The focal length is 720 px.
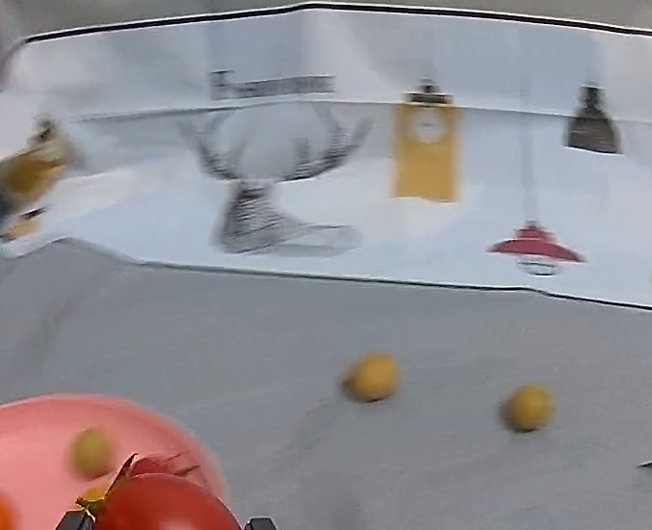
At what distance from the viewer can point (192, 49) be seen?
670 mm

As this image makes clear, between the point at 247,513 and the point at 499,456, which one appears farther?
the point at 499,456

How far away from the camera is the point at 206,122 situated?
701 mm

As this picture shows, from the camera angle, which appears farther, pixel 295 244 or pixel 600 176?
pixel 600 176

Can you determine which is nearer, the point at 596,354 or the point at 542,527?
the point at 542,527

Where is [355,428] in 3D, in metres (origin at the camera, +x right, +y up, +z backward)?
(0.020, -0.098, -0.433)

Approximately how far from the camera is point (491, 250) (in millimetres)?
600

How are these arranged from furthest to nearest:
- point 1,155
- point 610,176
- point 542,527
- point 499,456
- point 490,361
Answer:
point 610,176
point 1,155
point 490,361
point 499,456
point 542,527

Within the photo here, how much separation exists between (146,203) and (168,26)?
0.577 ft

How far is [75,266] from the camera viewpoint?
1.851ft

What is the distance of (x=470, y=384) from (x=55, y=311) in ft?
1.002

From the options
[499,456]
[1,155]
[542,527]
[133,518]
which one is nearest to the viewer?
[133,518]

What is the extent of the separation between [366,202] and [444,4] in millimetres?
203

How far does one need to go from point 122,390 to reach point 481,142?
415mm

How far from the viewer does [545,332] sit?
509 millimetres

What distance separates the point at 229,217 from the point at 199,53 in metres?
0.172

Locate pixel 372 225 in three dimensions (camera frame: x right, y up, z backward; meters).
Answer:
(0.041, 0.034, -0.628)

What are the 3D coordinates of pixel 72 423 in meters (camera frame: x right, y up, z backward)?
(-0.150, -0.094, -0.403)

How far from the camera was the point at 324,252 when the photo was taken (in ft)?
1.958

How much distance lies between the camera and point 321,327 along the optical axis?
1.694 ft

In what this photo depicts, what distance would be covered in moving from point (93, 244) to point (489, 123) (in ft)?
1.265

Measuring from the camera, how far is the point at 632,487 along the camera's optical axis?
38.6 cm

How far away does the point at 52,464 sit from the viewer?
38.3 centimetres
